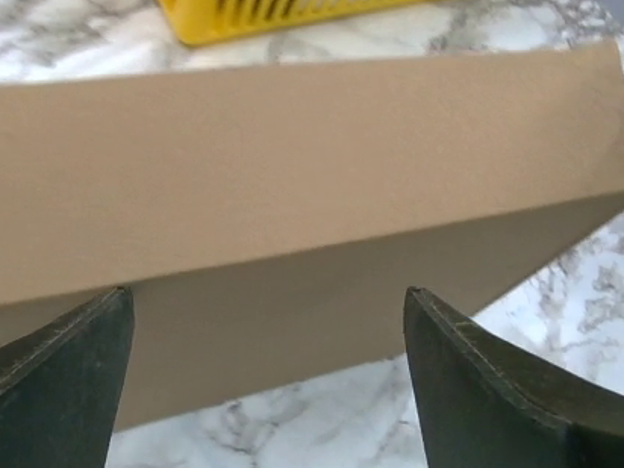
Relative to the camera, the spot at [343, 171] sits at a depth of 0.180 m.
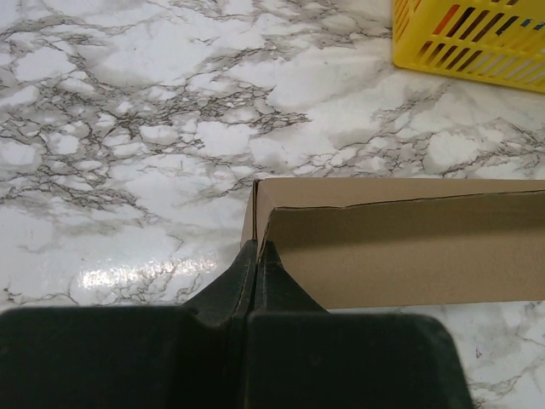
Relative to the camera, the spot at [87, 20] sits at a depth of 0.374 m.
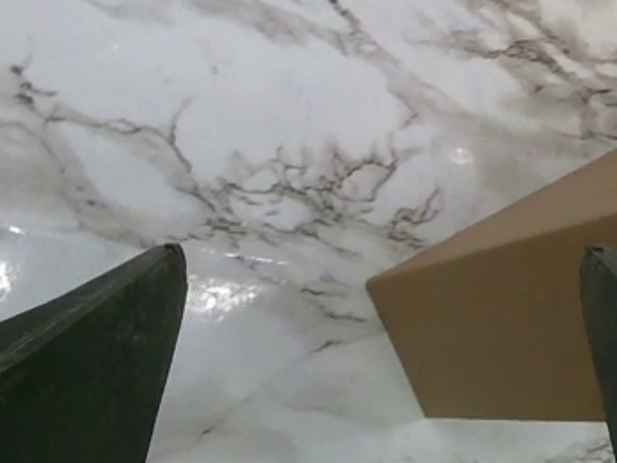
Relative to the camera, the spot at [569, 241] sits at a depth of 0.188 m.
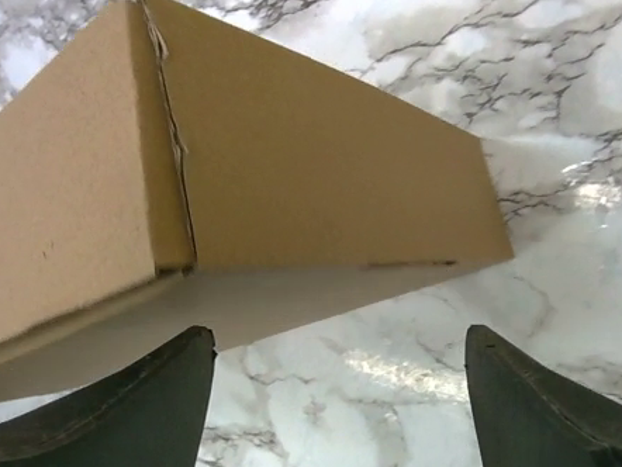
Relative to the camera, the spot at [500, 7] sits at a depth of 0.253 m.
